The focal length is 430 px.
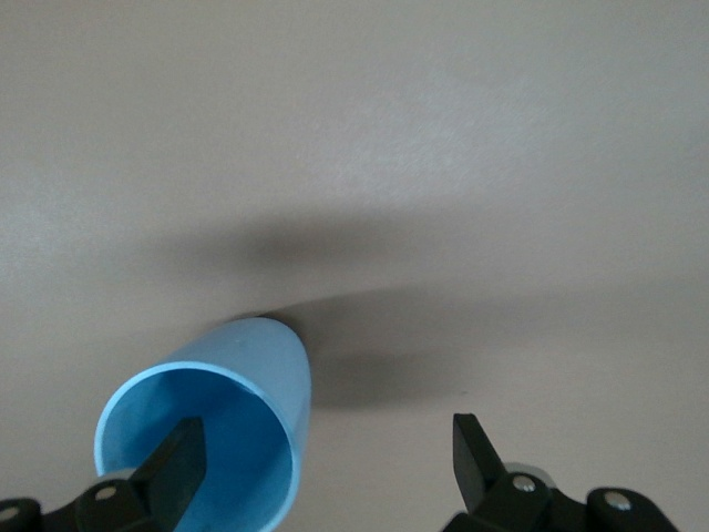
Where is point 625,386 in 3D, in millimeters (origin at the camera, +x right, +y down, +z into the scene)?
(161, 71, 256)

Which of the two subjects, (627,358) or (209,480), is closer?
(209,480)

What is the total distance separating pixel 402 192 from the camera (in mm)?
241

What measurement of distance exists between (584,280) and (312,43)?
202 millimetres

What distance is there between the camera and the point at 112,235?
252 millimetres

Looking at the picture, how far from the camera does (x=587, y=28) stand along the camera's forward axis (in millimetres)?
223

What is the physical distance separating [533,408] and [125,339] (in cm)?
25.4

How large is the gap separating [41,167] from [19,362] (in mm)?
124

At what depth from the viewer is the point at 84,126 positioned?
0.242 m

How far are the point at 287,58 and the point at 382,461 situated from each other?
0.807 ft

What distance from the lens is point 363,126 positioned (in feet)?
0.774

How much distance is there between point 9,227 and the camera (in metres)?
0.253

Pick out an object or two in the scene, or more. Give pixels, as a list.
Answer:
- cup (209, 426)

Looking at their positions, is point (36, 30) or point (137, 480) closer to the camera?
point (137, 480)

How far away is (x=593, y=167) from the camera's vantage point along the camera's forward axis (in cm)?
23.5

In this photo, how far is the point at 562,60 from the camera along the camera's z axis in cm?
22.6

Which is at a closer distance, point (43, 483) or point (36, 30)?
point (36, 30)

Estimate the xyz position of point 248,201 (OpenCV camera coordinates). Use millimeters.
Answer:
(-62, -38, 246)
